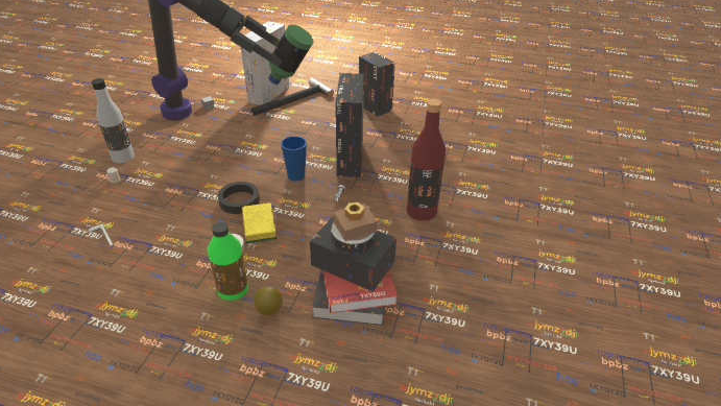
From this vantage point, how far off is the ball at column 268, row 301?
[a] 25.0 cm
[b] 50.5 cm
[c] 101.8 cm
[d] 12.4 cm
c
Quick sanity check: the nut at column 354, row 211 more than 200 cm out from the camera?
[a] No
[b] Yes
a
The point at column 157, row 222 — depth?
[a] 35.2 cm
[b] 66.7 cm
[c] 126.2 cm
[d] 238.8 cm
c
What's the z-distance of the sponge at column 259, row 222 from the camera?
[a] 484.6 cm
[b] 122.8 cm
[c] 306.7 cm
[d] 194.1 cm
b
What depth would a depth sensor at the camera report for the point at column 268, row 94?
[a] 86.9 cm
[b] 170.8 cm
b
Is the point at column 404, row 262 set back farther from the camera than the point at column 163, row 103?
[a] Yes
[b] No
b
